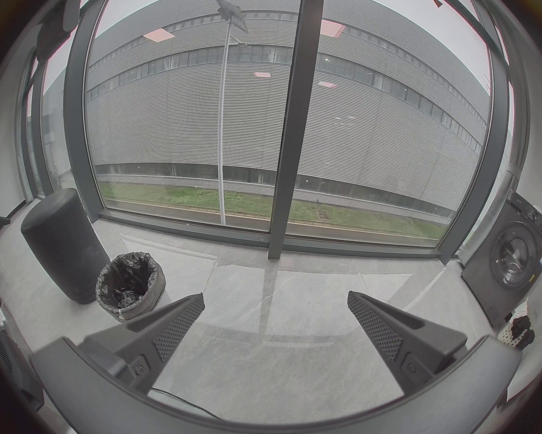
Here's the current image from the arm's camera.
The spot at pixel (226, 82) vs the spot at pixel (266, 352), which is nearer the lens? the spot at pixel (266, 352)
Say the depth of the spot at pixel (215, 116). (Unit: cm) 58.9 centimetres
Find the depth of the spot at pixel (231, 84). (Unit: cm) 51.5 centimetres
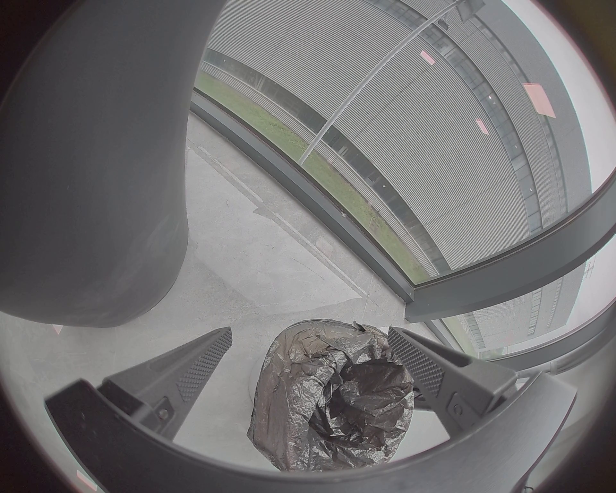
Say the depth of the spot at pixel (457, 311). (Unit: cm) 47.7 centimetres
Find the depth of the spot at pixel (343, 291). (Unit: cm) 49.4 centimetres
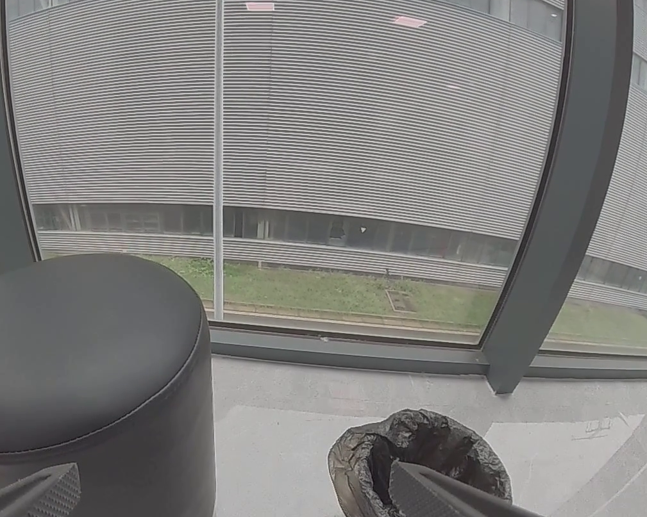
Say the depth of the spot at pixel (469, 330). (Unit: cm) 101.2 centimetres
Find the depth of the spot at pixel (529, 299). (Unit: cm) 84.3 centimetres
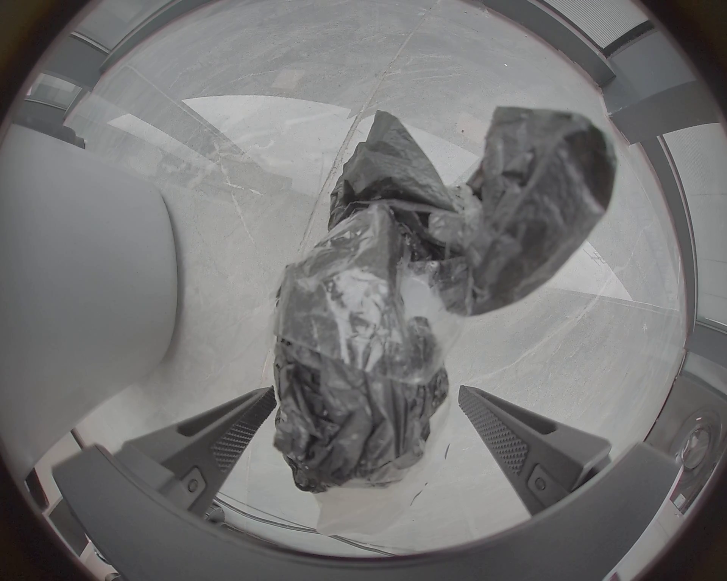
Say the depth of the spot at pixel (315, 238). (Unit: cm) 14.1 centimetres
